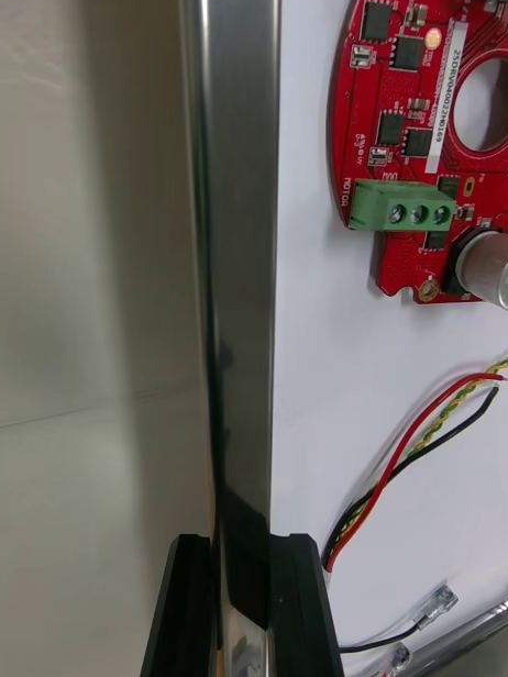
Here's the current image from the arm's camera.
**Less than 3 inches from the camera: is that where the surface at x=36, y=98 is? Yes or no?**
no

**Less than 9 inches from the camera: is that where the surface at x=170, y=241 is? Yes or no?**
yes

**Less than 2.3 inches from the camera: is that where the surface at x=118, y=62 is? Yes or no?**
no

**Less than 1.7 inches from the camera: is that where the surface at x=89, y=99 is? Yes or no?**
no

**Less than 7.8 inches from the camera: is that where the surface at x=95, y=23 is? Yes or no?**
yes

